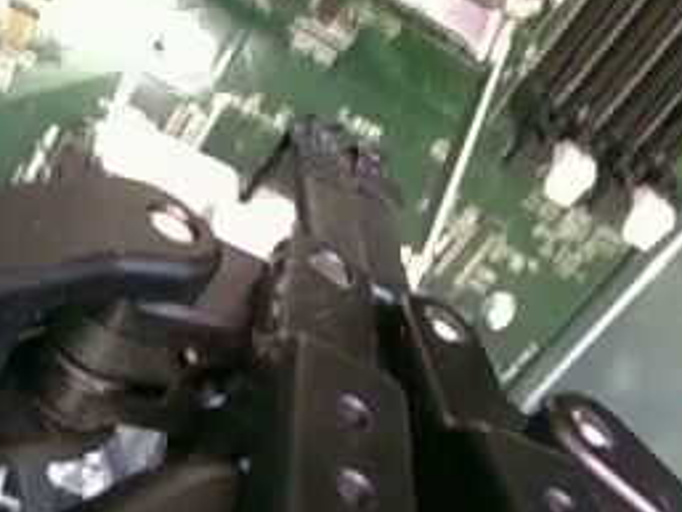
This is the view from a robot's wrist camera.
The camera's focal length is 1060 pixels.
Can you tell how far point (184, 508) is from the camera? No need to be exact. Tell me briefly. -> It's 80 millimetres away.
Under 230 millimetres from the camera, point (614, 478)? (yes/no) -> Yes
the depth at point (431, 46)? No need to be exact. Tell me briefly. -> About 211 millimetres.
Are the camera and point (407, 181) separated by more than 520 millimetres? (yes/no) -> No
